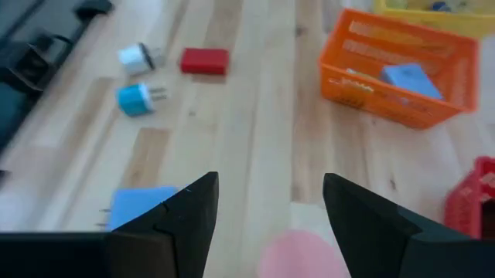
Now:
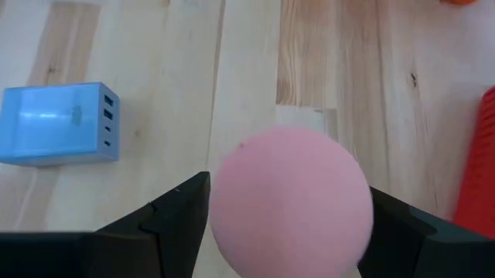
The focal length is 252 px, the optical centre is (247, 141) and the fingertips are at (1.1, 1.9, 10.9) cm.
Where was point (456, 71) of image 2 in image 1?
[424, 177]
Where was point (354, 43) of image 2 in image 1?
[346, 157]
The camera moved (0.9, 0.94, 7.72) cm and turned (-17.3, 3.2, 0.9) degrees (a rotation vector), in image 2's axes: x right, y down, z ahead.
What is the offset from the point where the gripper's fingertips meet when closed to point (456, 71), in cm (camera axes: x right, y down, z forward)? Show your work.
Match in image 1: (424, 177)
Lens distortion: small
Without the rotation = (424, 177) rotated by (17.3, -3.2, -0.9) degrees = (404, 98)
Shift in x = 404 - 456 = -52 px
Pixels from centre = 404 - 247 = 157 px
Depth = (focal length * move right - pixels from centre * move ahead) / shift = (252 * 0.9 - 157 * 7.72) / (-52) = (226.8 - 1212.04) / (-52) = -985.24 / (-52) = 18.9 cm
Right of the camera ≈ 15.9 cm
Down from the camera ≈ -5.3 cm
From the fingertips = (right, down, depth) - fingertips = (15.9, -5.3, 18.9) - (1.1, 1.9, 10.9) = (14.8, -7.2, 8.0) cm
Between the fingers? no
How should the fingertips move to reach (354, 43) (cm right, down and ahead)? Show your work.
Match in image 1: (346, 157)
Lens distortion: small
Without the rotation = (346, 157) rotated by (17.3, -3.2, -0.9) degrees = (332, 79)
Shift in y = 79 - 43 = 36 px
Pixels from centre = 79 - 141 = -62 px
Depth = (focal length * move down - pixels from centre * move ahead) / shift = (252 * 0.94 - (-62) * 7.72) / 36 = (236.88 - (-478.64)) / 36 = 715.52 / 36 = 19.9 cm
Right of the camera = (x - centre x) * depth / focal length = (354 - 247) * 19.9 / 252 = 8.4 cm
Down from the camera = (y - centre y) * depth / focal length = (43 - 141) * 19.9 / 252 = -7.7 cm
From the fingertips = (right, down, depth) - fingertips = (8.4, -7.7, 19.9) - (1.1, 1.9, 10.9) = (7.3, -9.6, 9.0) cm
Between the fingers? no
